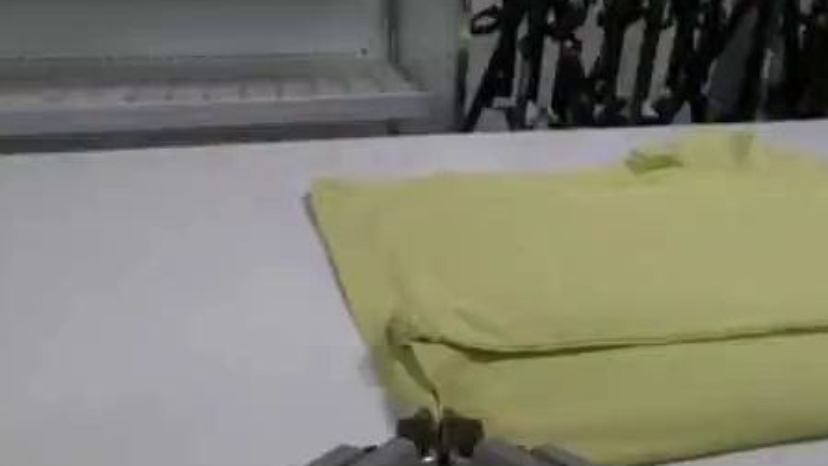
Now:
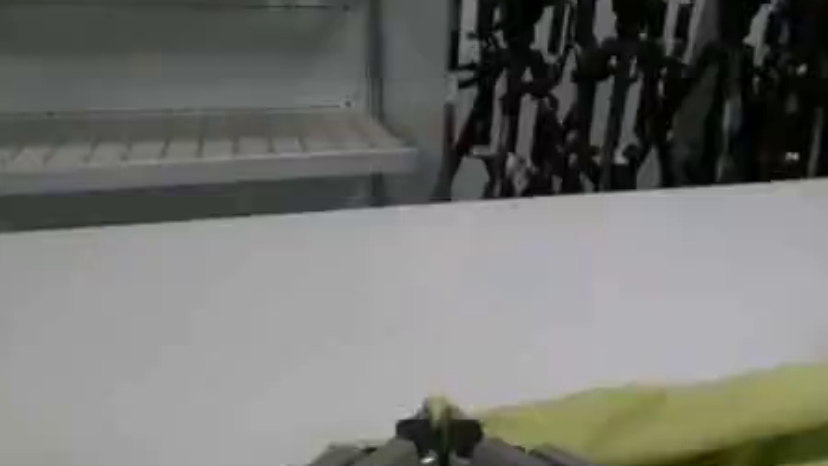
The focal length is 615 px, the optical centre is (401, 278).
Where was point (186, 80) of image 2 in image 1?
[198, 25]
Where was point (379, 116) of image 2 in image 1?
[395, 64]
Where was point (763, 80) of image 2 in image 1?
[810, 29]
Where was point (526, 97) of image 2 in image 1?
[547, 40]
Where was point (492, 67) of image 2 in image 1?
[514, 11]
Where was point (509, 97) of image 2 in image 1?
[530, 41]
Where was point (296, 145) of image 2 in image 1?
[307, 91]
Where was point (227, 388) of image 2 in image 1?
[181, 303]
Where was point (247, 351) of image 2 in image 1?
[210, 268]
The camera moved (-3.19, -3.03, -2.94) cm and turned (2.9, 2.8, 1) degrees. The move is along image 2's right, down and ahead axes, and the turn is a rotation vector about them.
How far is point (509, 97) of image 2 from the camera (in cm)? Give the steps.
In image 1: (530, 41)
Lens distortion: small
Without the rotation = (530, 41) rotated by (-2.9, -2.8, -1) degrees = (493, 76)
Parallax in y = 76 − 97 = -21 px
Pixels from centre = 76 − 278 = -202 px
Depth = (focal length × move down − pixels from centre × move ahead) / parallax = (615 × (-3.03) − (-202) × (-2.94)) / (-21) = (-1863.45 − 593.88) / (-21) = -2457.33 / (-21) = 117.0 cm
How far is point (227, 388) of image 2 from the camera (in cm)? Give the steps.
In image 1: (181, 303)
Lens distortion: small
Without the rotation = (181, 303) rotated by (-2.9, -2.8, -1) degrees = (146, 339)
Parallax in x = 146 − 227 = -81 px
Pixels from centre = 146 − 401 = -255 px
Depth = (focal length × move right − pixels from centre × move ahead) / parallax = (615 × (-3.19) − (-255) × (-2.94)) / (-81) = (-1961.85 − 749.7) / (-81) = -2711.55 / (-81) = 33.5 cm
